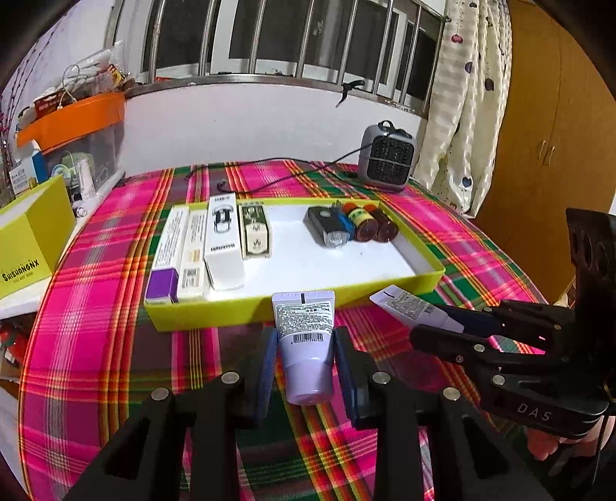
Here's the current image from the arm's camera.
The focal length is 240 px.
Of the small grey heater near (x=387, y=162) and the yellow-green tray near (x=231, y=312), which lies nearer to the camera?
The yellow-green tray.
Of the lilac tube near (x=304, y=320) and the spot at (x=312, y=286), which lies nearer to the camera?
The lilac tube near (x=304, y=320).
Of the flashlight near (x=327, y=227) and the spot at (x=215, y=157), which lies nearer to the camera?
The flashlight near (x=327, y=227).
